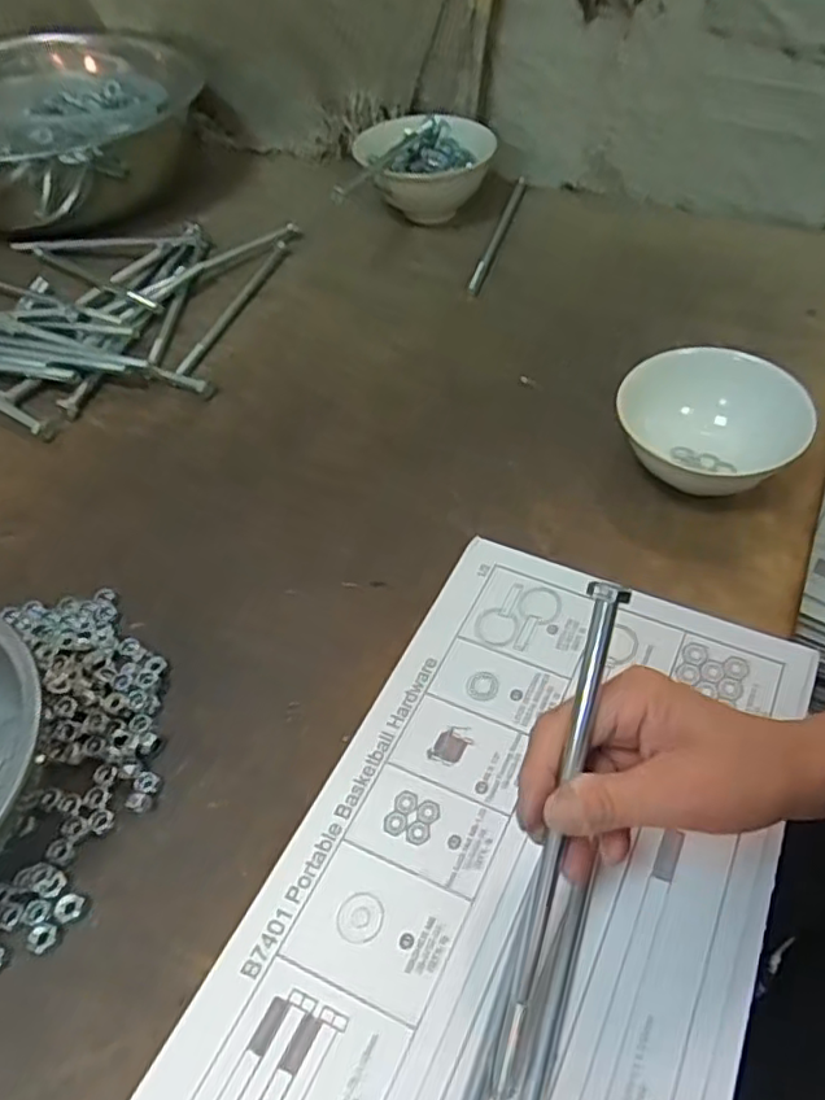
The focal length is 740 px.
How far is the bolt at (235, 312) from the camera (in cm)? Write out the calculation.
Edges: (287, 242), (180, 375)
Actual span: about 16.0 cm
Span in the image = sqrt((287 - 180)^2 + (375 - 242)^2) = 171 px
Distance from the camera = focal length * actual span / span in the image = 740 * 16.0 / 171 = 69.2 cm
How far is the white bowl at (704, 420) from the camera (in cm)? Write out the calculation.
Edges: (617, 418), (817, 418)
Actual span: about 14.4 cm
Span in the image = 817 - 617 = 200 px
Distance from the camera = focal length * actual span / span in the image = 740 * 14.4 / 200 = 53.3 cm
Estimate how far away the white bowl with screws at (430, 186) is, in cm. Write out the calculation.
Edges: (351, 149), (497, 149)
Actual span: about 15.3 cm
Span in the image = 497 - 351 = 146 px
Distance from the camera = focal length * actual span / span in the image = 740 * 15.3 / 146 = 77.5 cm
